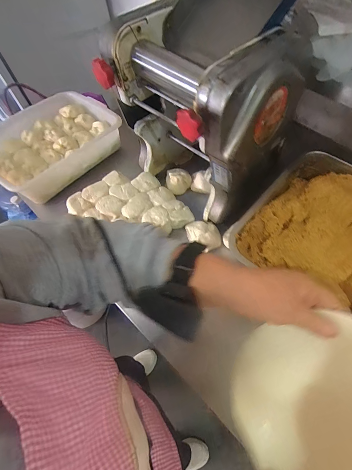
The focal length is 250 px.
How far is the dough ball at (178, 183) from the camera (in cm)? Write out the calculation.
Edge pixels: (177, 168), (177, 195)
Real size ≈ 7.6 cm
Size in the image = 195 − 168 = 27 px
Depth = focal length × real size / size in the image = 250 × 7.6 / 27 = 70.4 cm
